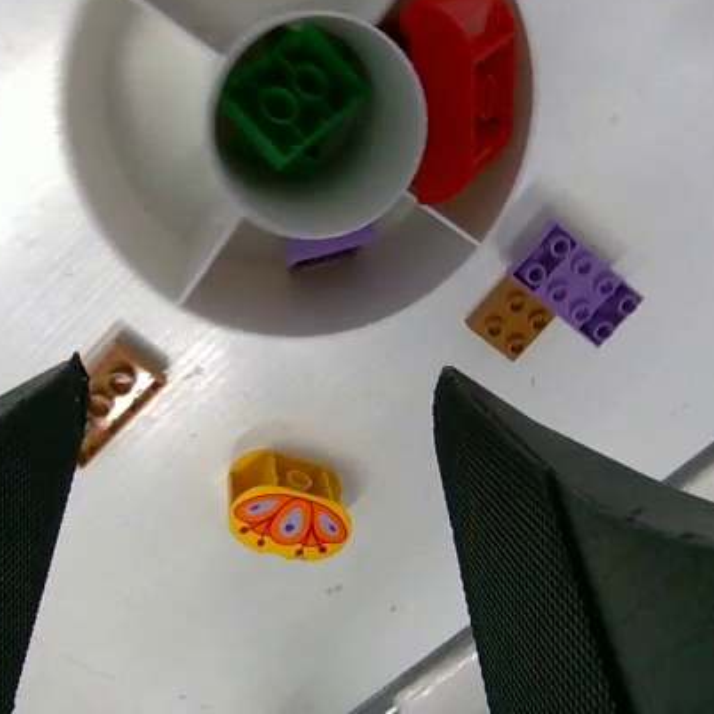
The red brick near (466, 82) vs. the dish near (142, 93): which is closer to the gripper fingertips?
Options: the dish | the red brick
the red brick
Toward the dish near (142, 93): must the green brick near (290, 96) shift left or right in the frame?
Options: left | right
left
